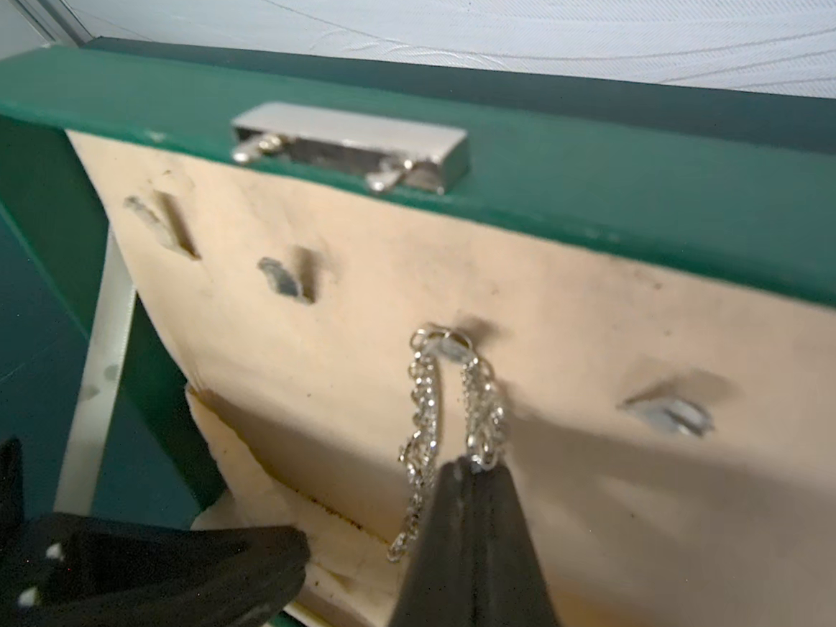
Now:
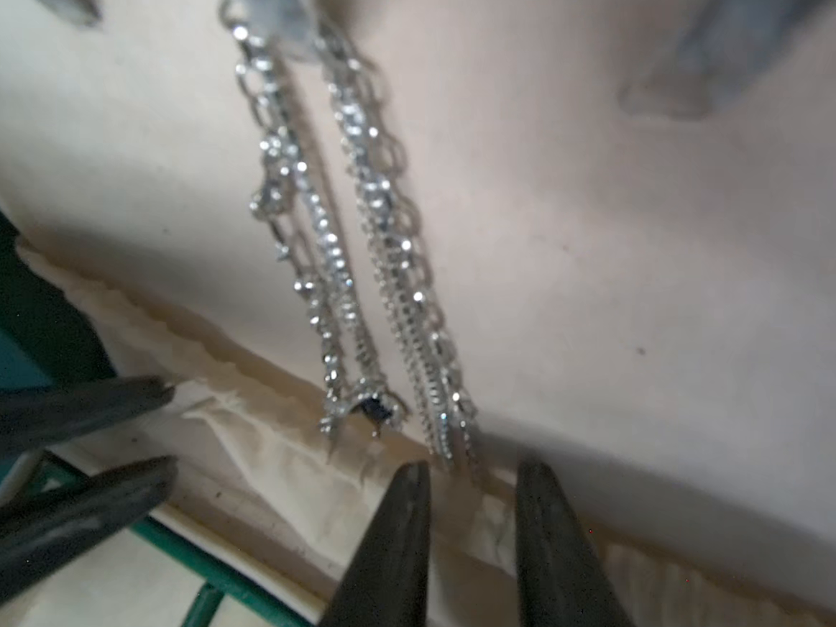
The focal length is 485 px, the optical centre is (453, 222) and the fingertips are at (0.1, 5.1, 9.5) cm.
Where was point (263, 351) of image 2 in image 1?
[355, 506]
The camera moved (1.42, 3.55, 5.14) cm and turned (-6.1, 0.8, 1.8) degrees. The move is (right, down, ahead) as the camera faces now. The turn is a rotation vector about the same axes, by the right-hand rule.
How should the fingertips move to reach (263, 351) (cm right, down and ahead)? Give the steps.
Match in image 1: (355, 506)
Lens distortion: small
Corrected for the turn = (355, 506) rotated by (6.1, -0.8, -1.8) degrees = (361, 444)
Shift in x = 361 - 263 = 98 px
Pixels from centre = 361 - 453 = -92 px
Depth = (focal length · move right - pixels from centre · move ahead) / shift = (485 · 1.42 - (-92) · 5.14) / 98 = (688.7 - (-472.88)) / 98 = 1161.58 / 98 = 11.9 cm
Right of the camera ≈ -4.7 cm
Down from the camera ≈ 2.9 cm
Offset = (right, down, depth) - fingertips = (-4.7, 2.9, 11.9) - (0.1, 5.1, 9.5) = (-4.8, -2.2, 2.4) cm
Between the fingers? no
